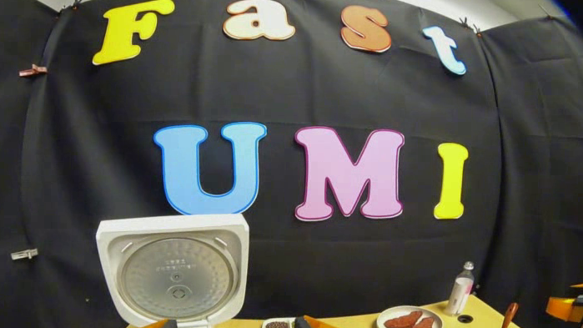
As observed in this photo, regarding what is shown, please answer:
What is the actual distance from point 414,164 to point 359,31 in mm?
541

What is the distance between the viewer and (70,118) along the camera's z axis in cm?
63.9

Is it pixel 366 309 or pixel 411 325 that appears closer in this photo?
pixel 411 325

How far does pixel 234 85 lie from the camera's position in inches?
29.26

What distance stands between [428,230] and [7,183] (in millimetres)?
1414

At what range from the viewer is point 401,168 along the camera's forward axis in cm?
81.2

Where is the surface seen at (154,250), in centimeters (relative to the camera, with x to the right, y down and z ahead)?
(-19.6, 14.1, 33.1)

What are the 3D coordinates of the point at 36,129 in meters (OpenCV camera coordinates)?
(-0.826, -0.179, 0.583)

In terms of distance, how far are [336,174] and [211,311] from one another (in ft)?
1.761

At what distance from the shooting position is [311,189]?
75.9 centimetres

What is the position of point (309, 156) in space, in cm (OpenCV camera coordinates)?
(5.1, -2.5, 76.3)

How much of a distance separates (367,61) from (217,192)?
683 mm

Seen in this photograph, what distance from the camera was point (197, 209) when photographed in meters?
0.702

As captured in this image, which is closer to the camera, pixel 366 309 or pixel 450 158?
pixel 366 309

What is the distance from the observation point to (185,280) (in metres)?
0.361

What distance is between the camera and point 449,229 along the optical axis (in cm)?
84.1

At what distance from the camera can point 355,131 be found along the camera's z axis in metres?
0.793

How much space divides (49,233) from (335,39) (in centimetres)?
120.7

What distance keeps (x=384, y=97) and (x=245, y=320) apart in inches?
34.99

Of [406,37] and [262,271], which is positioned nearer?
[262,271]

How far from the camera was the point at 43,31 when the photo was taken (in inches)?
22.71
